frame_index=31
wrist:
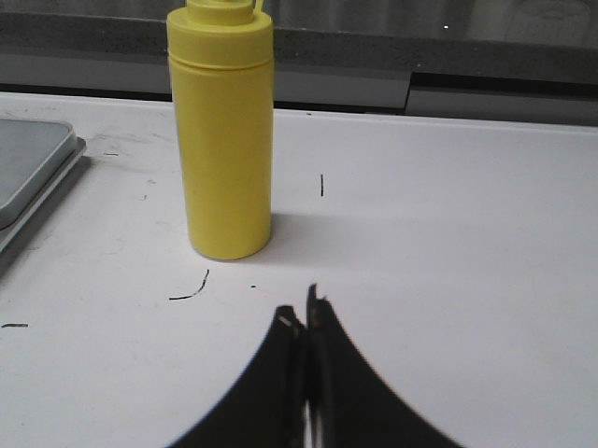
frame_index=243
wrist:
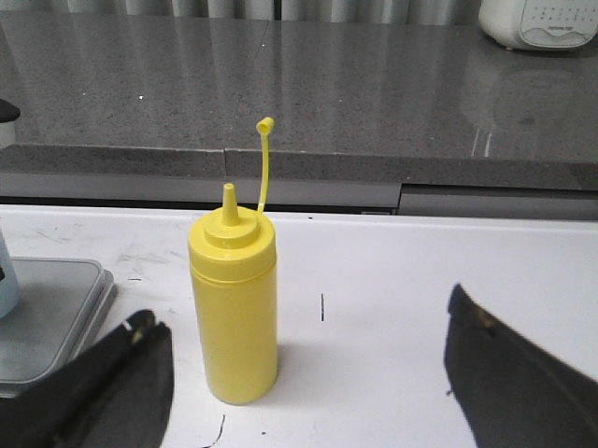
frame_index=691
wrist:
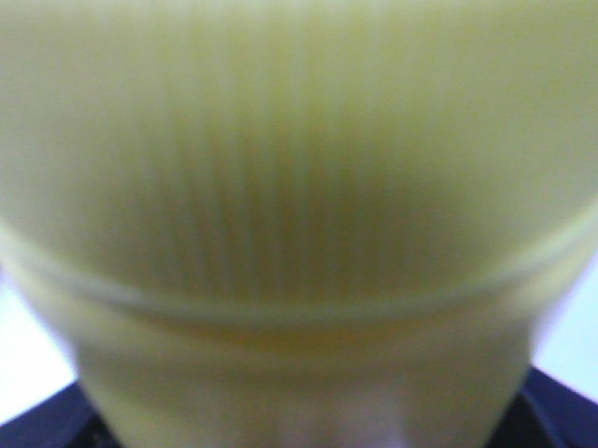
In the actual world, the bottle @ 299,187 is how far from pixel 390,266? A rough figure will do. roughly 3 cm
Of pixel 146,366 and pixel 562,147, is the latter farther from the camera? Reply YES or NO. YES
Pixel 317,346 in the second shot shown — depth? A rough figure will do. roughly 44 cm
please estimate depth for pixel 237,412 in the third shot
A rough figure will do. roughly 8 cm
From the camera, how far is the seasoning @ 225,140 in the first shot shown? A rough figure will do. roughly 28 cm
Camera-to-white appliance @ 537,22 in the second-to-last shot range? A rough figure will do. roughly 82 cm
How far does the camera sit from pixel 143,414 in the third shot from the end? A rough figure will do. roughly 24 cm
